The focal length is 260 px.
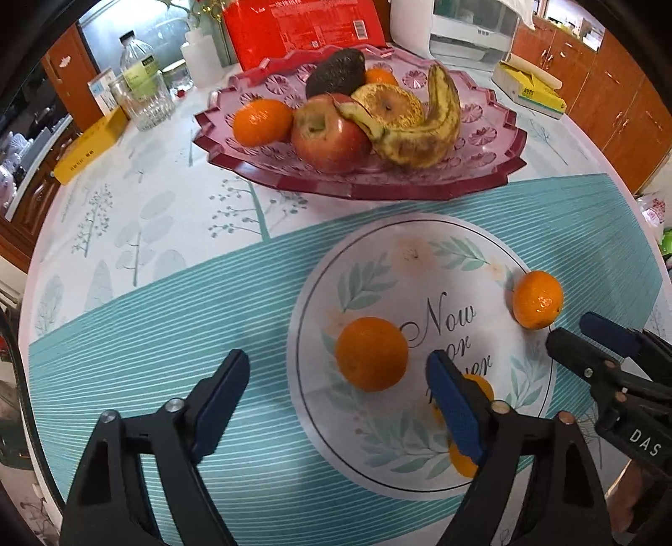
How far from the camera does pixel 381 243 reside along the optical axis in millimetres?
180

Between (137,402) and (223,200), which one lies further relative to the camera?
(223,200)

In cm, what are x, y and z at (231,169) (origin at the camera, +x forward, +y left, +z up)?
(12.6, 5.7, 6.4)

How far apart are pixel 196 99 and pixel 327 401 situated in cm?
47.8

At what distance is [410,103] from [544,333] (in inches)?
8.39

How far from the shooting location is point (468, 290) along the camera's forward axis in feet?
0.54

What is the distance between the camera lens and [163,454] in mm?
47

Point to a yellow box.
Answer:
(90, 145)

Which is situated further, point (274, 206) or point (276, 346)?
point (274, 206)

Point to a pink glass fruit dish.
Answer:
(482, 180)

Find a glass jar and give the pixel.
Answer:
(142, 100)

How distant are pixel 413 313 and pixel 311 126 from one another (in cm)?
14.6

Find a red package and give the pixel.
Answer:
(303, 30)

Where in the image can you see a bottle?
(137, 55)

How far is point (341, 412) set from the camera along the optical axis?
5.46 inches

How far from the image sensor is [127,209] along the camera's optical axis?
8.36 inches

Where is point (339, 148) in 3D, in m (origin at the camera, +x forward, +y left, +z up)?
(0.158, -0.004, 0.092)

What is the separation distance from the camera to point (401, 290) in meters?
0.17

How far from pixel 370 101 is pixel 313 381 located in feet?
0.70

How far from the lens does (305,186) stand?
0.379 ft

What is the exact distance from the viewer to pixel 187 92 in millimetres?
330
